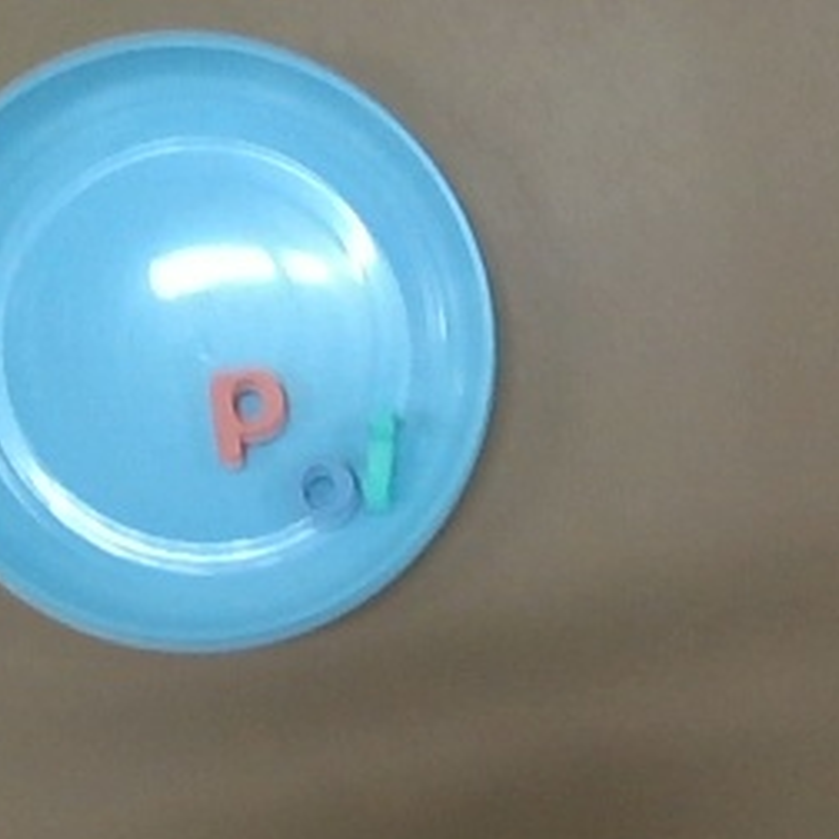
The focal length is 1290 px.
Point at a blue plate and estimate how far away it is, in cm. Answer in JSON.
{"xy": [188, 327], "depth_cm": 43.6}
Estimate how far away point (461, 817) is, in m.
0.456
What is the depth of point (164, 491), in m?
0.439
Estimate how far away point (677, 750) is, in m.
0.456
